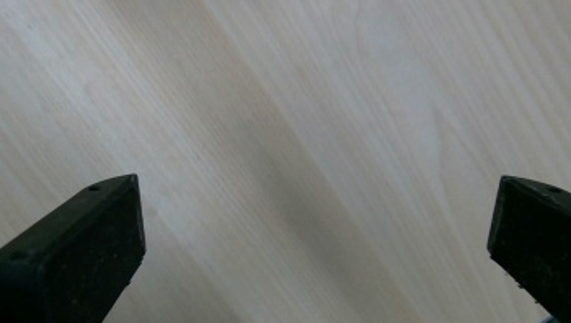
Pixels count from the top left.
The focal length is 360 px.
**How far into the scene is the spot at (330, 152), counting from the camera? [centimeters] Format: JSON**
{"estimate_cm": 18.7}

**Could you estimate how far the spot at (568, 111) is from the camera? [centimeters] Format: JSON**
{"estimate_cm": 20.0}

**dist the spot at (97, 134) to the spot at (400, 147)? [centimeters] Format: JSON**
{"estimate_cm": 15.6}

